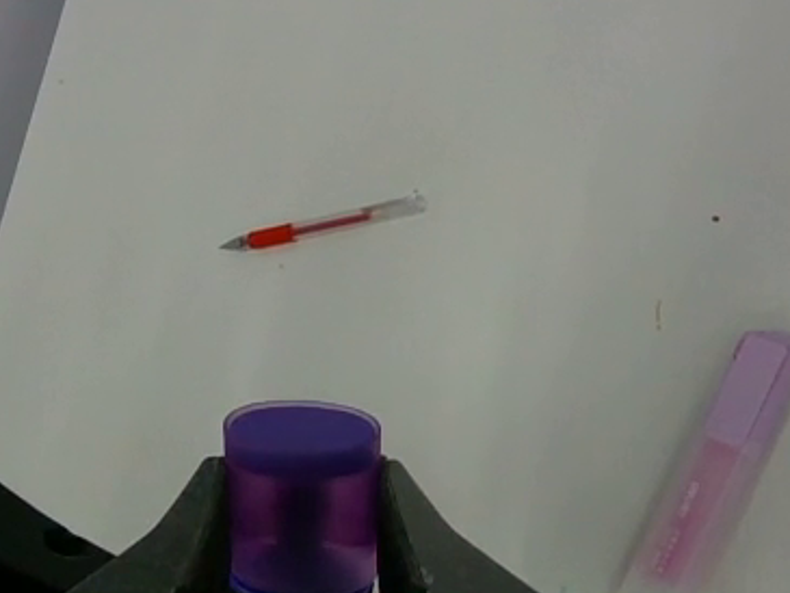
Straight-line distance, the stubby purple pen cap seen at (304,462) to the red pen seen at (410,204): 325 mm.
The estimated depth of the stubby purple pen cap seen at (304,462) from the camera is 134 mm.
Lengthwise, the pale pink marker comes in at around 101 mm.
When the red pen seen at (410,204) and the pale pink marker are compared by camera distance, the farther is the red pen.
